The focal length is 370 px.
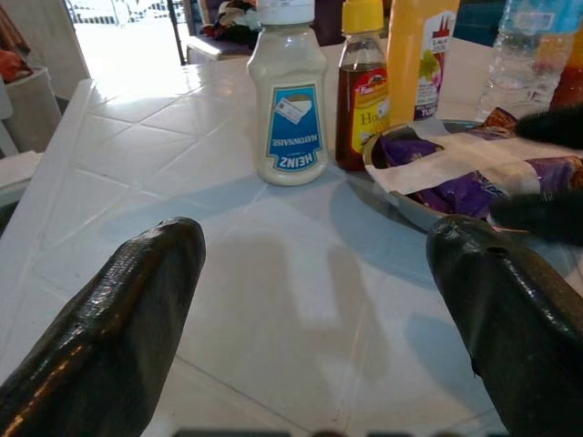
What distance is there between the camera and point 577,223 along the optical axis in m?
0.163

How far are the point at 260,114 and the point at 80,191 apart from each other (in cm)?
18.3

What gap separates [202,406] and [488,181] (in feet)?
0.725

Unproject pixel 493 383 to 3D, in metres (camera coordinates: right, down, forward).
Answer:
(0.040, 0.034, 0.072)

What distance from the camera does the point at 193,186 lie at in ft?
1.067

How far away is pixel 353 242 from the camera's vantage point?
25.3cm

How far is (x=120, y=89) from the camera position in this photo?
59.4cm

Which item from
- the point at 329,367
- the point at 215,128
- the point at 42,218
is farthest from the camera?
the point at 215,128

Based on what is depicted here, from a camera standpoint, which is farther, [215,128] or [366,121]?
[215,128]

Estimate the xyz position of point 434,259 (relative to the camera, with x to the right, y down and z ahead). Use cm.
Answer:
(3.8, 1.2, 9.8)

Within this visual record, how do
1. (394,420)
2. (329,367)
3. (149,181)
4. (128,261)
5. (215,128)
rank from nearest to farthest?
1. (128,261)
2. (394,420)
3. (329,367)
4. (149,181)
5. (215,128)

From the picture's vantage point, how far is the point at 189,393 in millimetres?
167

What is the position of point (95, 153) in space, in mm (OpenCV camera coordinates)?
(-217, -68, 395)

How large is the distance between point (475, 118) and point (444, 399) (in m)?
0.330

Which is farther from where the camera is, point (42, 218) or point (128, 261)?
point (42, 218)

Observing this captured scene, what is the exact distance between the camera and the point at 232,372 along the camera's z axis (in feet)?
0.574

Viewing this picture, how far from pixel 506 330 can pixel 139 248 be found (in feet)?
0.239

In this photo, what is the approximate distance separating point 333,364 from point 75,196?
274 mm

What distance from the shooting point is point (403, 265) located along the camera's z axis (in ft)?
0.763

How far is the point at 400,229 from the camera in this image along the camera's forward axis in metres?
0.262

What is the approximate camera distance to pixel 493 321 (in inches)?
2.82

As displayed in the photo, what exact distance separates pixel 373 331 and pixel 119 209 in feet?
0.737
